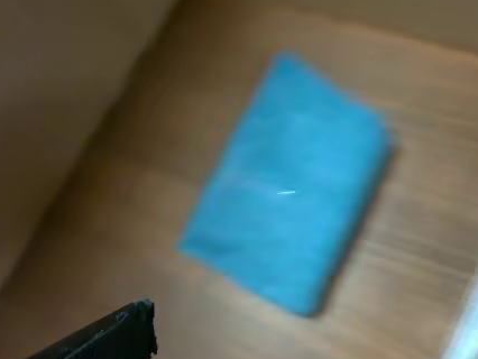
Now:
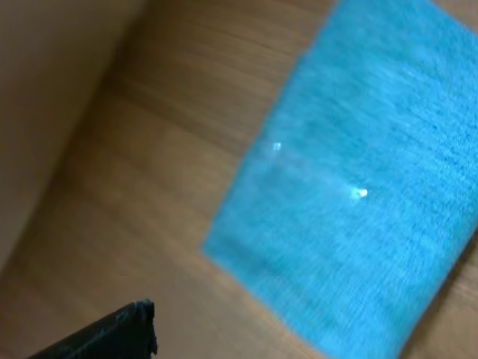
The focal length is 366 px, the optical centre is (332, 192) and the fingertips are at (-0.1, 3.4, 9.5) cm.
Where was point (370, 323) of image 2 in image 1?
[301, 276]
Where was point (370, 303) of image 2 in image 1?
[300, 263]
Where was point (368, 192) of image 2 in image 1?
[293, 192]
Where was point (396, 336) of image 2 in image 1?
[319, 282]
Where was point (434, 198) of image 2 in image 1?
[335, 191]
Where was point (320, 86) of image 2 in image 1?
[256, 129]
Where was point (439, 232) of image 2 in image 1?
[339, 212]
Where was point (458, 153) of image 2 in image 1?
[345, 163]
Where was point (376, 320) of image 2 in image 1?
[304, 274]
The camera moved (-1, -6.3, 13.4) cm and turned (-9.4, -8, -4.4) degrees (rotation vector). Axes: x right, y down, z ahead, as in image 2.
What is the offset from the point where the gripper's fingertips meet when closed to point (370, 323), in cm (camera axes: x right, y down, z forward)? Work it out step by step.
Same point in image 1: (301, 276)
Lens distortion: small
Without the rotation = (301, 276) rotated by (9.4, 8, 4.4) degrees = (348, 214)
Shift in y = 214 - 323 = -109 px
Pixels from centre = 214 - 192 = 22 px
Depth = (focal length · move down - pixels from centre · move ahead) / shift = (366 · (-6.3) - 22 · 13.4) / (-109) = (-2305.8 - 294.8) / (-109) = -2600.6 / (-109) = 23.9 cm
Right of the camera = (x - centre x) · depth / focal length = (370 - 332) · 23.9 / 366 = 2.5 cm
Down from the camera = (y - centre y) · depth / focal length = (323 - 192) · 23.9 / 366 = 8.6 cm
From the fingertips = (right, down, depth) - fingertips = (2.5, 8.6, 23.9) - (-0.1, 3.4, 9.5) = (2.6, 5.2, 14.4) cm
If I closed now, would that point be between the fingertips? no
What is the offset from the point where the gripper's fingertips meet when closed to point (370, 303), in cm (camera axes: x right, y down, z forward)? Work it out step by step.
Same point in image 1: (300, 263)
Lens distortion: small
Without the rotation = (300, 263) rotated by (9.4, 8, 4.4) degrees = (348, 201)
Shift in y = 201 - 303 = -102 px
Pixels from centre = 201 - 192 = 9 px
Depth = (focal length · move down - pixels from centre · move ahead) / shift = (366 · (-6.3) - 9 · 13.4) / (-102) = (-2305.8 - 120.6) / (-102) = -2426.4 / (-102) = 23.8 cm
Right of the camera = (x - centre x) · depth / focal length = (370 - 332) · 23.8 / 366 = 2.5 cm
Down from the camera = (y - centre y) · depth / focal length = (303 - 192) · 23.8 / 366 = 7.2 cm
From the fingertips = (right, down, depth) - fingertips = (2.5, 7.2, 23.8) - (-0.1, 3.4, 9.5) = (2.6, 3.8, 14.3) cm
If I closed now, would that point be between the fingertips? no
